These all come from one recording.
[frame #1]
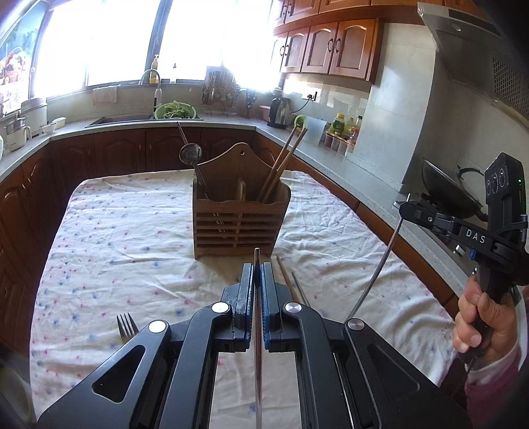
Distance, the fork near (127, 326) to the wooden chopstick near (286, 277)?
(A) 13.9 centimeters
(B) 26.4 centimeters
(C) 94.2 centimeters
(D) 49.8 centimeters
B
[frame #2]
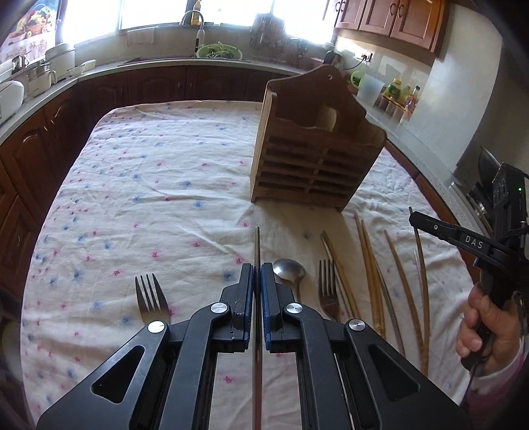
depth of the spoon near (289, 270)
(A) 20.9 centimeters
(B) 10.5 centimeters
A
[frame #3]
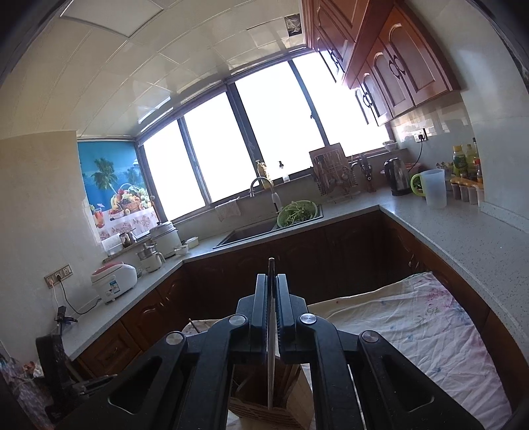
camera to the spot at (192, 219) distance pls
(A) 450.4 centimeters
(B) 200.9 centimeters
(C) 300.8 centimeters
B
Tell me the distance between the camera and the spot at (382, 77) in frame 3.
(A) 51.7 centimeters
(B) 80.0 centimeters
B
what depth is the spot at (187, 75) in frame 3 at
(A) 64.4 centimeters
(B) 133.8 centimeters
B
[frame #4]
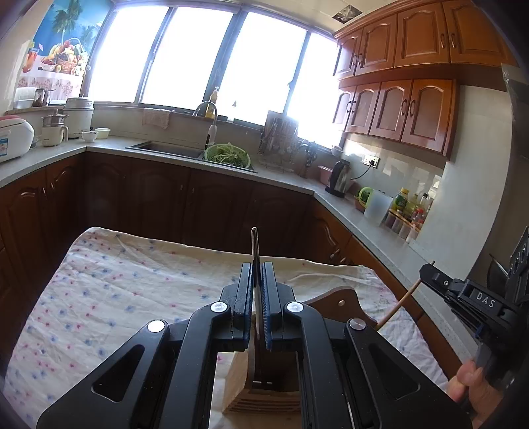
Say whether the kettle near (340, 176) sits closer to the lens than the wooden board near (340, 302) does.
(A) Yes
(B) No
B
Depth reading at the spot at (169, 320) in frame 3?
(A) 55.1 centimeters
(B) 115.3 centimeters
B
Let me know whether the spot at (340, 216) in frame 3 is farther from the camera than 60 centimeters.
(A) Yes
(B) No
A
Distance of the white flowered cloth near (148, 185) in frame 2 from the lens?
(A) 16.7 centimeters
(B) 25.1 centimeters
B
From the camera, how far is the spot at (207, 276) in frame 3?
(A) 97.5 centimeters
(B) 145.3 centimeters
B
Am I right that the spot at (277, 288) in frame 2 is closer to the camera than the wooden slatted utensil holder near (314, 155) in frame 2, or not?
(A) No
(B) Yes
B
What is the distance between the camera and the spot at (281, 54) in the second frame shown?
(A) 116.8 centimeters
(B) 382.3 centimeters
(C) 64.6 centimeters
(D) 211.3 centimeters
A
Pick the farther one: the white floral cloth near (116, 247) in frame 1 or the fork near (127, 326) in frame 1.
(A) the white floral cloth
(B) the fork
A
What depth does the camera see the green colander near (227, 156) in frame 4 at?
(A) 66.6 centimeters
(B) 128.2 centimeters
B
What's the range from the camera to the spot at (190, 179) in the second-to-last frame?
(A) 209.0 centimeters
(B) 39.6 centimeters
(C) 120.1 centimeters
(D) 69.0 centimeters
A
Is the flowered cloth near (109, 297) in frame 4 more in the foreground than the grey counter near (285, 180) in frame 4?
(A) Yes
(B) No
A
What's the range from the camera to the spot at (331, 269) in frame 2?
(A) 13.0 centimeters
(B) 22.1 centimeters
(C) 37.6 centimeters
B
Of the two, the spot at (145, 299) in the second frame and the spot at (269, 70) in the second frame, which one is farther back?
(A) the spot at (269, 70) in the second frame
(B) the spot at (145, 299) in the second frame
A
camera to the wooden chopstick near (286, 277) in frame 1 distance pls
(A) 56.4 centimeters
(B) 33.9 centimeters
B
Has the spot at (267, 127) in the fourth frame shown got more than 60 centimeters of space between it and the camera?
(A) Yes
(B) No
A
